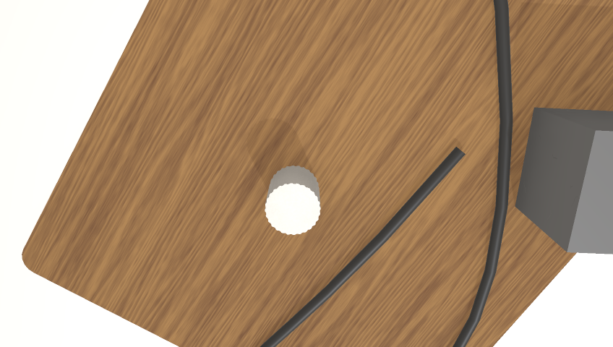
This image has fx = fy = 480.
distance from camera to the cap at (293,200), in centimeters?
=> 23.2 centimeters
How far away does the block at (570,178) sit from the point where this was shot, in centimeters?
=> 21.2 centimeters
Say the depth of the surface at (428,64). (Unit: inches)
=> 9.5 inches
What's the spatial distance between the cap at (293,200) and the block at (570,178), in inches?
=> 5.0 inches
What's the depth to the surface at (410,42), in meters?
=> 0.238 meters
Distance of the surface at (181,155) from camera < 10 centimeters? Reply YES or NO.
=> NO
